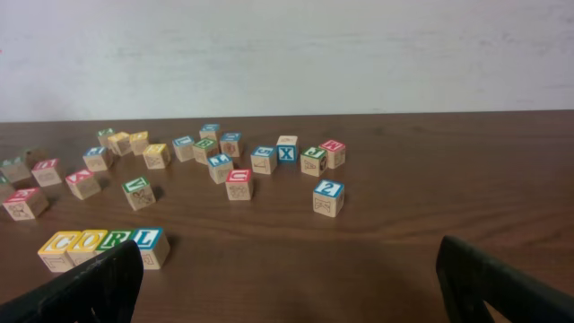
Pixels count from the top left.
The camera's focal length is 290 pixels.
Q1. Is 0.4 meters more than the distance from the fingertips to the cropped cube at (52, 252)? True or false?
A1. true

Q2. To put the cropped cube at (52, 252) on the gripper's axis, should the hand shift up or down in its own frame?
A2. down

